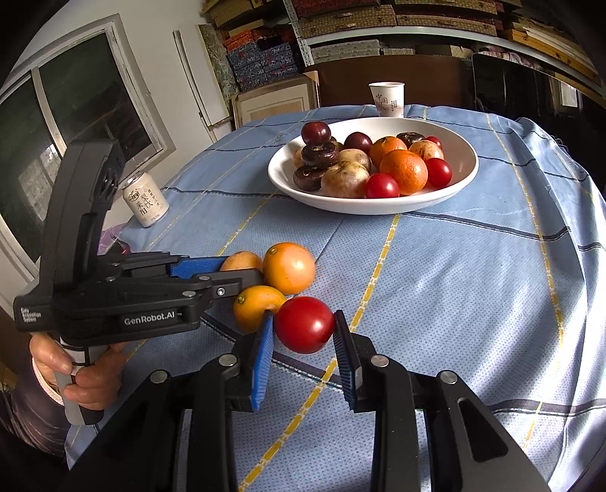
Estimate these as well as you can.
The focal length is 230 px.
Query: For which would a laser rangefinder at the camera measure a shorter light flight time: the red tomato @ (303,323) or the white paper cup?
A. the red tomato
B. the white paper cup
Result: A
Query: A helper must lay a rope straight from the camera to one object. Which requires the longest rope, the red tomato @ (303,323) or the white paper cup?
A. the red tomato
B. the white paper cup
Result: B
